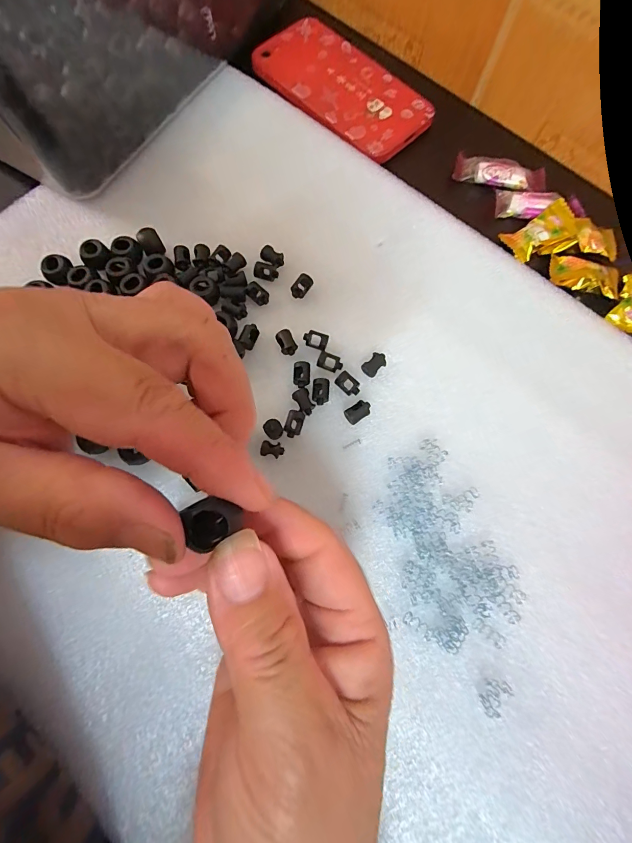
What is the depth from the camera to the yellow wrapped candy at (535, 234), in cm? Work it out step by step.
Edge pixels: (512, 254), (575, 215)
True size parallel to the image plane ≈ 5.0 cm
Size in pixels = √((575 − 512)² + (254 − 215)²) = 74 px
Focal length ≈ 370 px
Distance = focal length × true size / size in pixels = 370 × 5.0 / 74 = 25.0 cm
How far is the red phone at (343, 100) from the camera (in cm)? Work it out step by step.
Edge pixels: (271, 36), (414, 140)
True size parallel to the image plane ≈ 13.4 cm
Size in pixels = √((414 − 271)² + (140 − 36)²) = 177 px
Distance = focal length × true size / size in pixels = 370 × 13.4 / 177 = 28.0 cm
